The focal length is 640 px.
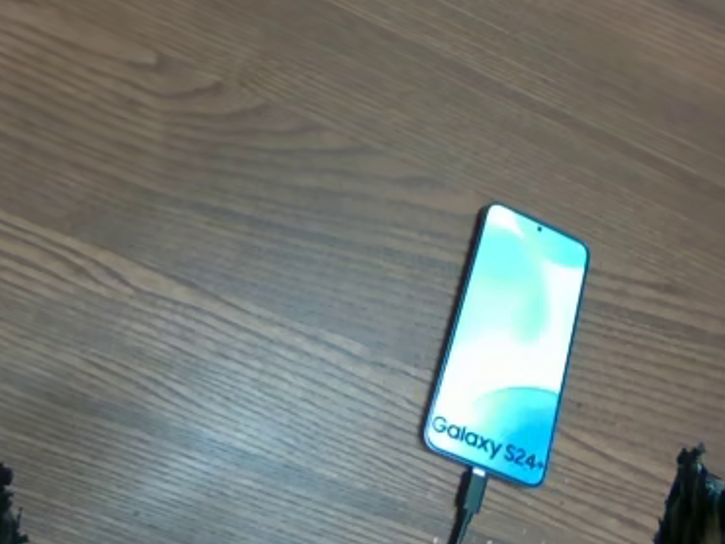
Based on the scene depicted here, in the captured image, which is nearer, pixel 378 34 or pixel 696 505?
pixel 696 505

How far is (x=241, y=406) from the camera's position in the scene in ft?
1.05

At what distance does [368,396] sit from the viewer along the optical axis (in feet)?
1.13

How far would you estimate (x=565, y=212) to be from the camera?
428 mm

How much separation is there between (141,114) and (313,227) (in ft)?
0.38

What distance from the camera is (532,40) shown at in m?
0.47

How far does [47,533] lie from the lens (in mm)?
274

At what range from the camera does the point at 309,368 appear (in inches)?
13.28

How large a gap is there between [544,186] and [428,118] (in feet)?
0.29

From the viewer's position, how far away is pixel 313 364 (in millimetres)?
338

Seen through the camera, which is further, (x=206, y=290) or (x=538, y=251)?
(x=538, y=251)

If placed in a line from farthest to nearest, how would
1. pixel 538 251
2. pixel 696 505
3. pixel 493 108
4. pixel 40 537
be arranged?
pixel 493 108 → pixel 538 251 → pixel 40 537 → pixel 696 505

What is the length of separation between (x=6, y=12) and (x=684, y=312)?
455 mm

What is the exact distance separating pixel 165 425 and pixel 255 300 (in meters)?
0.08

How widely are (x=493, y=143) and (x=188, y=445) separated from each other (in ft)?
0.88

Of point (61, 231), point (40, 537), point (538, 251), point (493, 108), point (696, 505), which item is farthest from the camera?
point (493, 108)

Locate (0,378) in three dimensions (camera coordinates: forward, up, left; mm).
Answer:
(285, -50, 170)

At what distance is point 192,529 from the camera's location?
0.29 m

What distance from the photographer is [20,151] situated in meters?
0.32

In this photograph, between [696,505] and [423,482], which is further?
[423,482]

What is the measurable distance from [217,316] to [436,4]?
27.0cm

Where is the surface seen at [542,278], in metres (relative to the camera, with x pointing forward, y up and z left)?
(0.394, -0.004, -0.109)

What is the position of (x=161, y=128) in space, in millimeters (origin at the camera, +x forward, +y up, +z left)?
(350, 80, 113)
